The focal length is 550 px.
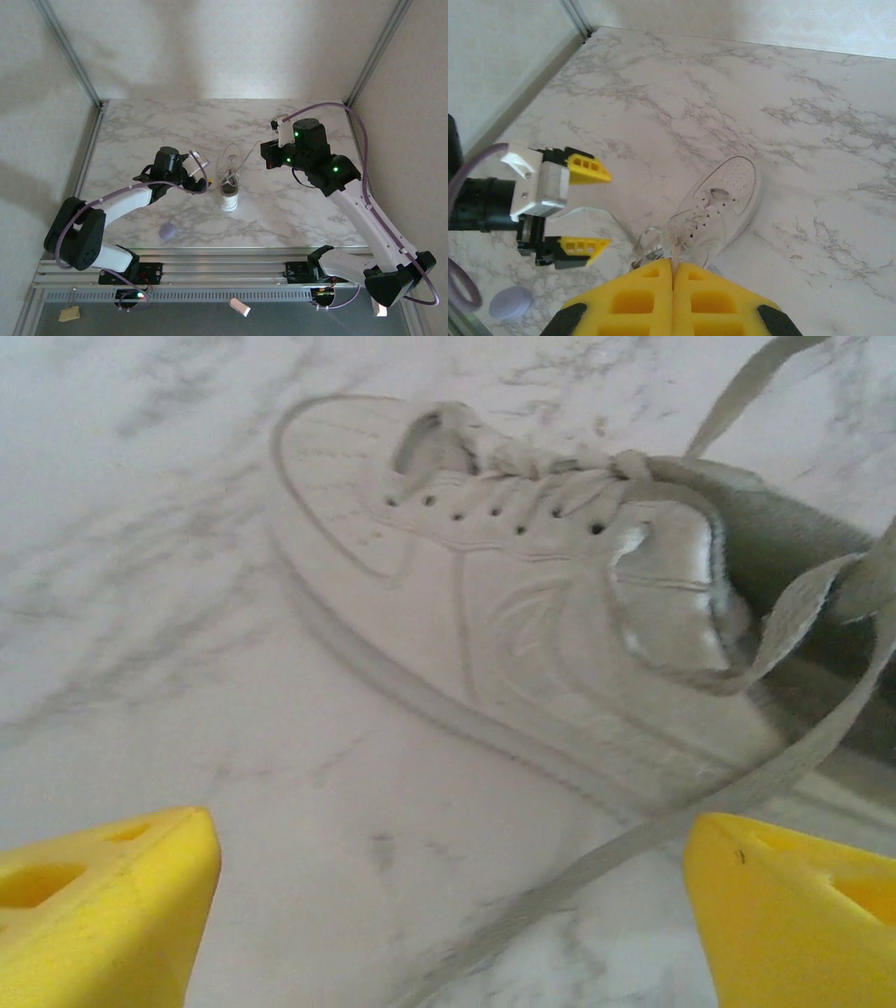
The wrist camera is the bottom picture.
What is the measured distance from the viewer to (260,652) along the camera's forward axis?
0.774 feet

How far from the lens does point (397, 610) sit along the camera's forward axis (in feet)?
0.599

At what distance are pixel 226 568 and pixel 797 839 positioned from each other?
9.69 inches

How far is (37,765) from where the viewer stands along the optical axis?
8.77 inches

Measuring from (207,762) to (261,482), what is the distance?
14.7cm

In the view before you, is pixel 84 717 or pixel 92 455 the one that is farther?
pixel 92 455

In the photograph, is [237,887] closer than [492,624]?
No

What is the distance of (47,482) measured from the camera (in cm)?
29.4

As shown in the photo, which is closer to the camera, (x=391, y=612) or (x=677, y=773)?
(x=677, y=773)

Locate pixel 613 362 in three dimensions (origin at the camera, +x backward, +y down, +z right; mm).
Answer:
(-293, -166, 90)

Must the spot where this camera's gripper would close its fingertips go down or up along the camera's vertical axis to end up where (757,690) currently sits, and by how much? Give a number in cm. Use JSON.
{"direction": "up", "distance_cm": 2.5}

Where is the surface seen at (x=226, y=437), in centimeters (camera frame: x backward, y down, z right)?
(-29.6, -12.6, -12.0)

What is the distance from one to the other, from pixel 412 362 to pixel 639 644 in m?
0.255

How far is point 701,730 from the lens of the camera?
123 mm

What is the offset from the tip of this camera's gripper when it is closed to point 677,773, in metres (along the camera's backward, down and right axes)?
(-0.039, -0.004, 0.056)

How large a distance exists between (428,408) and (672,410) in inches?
6.05

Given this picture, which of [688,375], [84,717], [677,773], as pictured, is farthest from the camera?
[688,375]

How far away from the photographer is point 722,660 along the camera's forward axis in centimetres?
11.8

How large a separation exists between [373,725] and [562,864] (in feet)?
0.285

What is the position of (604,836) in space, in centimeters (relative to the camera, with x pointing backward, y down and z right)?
(-19.1, 5.8, 5.5)

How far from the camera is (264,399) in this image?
30.5 cm

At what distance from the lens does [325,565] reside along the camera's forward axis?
202mm

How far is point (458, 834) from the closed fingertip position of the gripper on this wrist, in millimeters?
105

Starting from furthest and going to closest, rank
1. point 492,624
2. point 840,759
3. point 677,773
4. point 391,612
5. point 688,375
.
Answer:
point 688,375 > point 391,612 > point 492,624 > point 677,773 > point 840,759

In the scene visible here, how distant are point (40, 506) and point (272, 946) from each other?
0.848ft

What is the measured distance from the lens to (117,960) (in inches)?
2.73

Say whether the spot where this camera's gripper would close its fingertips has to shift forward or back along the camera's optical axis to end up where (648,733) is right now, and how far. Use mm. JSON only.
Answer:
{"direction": "forward", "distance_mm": 39}
